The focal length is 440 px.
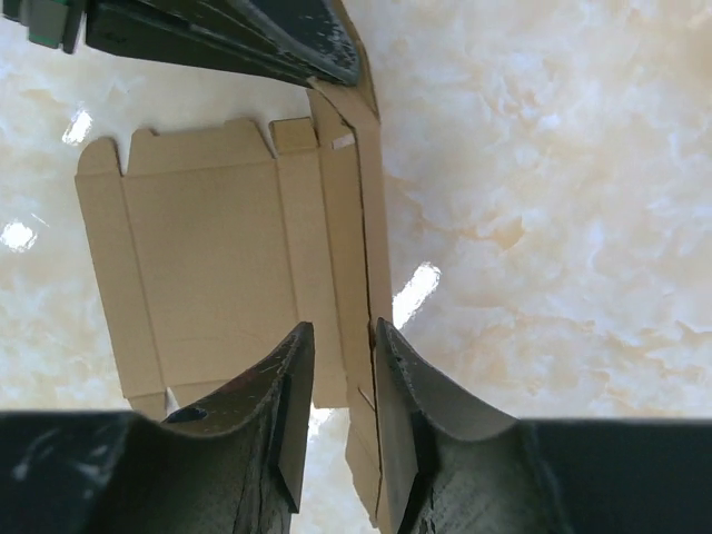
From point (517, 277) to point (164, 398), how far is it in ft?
0.728

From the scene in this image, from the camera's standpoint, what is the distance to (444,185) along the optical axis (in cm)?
24.5

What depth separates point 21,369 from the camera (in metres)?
0.249

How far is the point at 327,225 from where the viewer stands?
0.242 meters

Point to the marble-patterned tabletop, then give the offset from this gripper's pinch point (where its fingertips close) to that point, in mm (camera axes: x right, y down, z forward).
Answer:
(534,167), offset (105, -79, 97)

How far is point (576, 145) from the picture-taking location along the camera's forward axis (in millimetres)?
245

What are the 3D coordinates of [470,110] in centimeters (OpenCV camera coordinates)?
(6.3, -8.8, 23.8)

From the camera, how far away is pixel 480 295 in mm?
258

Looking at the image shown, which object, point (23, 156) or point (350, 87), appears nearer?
point (350, 87)

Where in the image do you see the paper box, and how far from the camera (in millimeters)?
[200, 257], 244 millimeters

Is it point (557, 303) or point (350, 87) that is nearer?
point (350, 87)

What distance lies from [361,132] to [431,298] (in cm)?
13.2

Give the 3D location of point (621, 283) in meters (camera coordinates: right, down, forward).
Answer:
(0.161, 0.008, 0.262)

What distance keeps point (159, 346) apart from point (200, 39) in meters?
0.183

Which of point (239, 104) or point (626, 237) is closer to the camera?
point (239, 104)

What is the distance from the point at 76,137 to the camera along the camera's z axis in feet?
0.748

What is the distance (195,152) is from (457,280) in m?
0.163

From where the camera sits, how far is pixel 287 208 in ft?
0.793

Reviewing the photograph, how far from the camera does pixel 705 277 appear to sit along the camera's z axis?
265 mm
